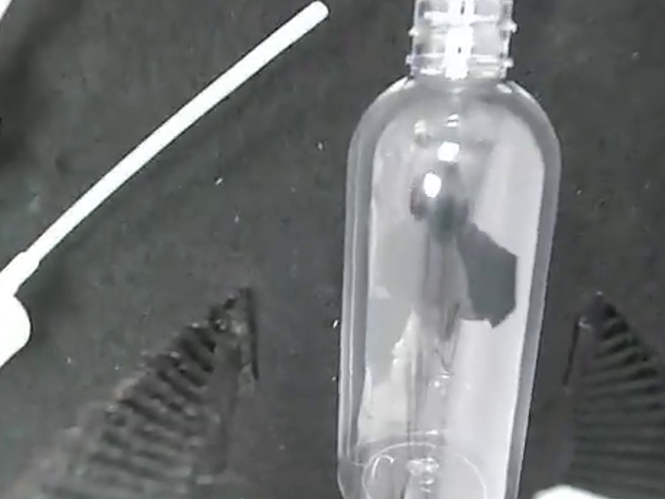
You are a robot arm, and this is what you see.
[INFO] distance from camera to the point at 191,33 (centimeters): 13.8
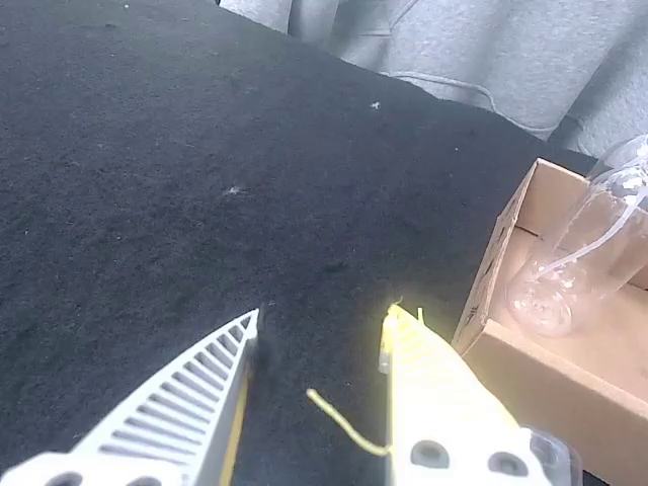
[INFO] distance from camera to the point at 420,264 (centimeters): 27.2
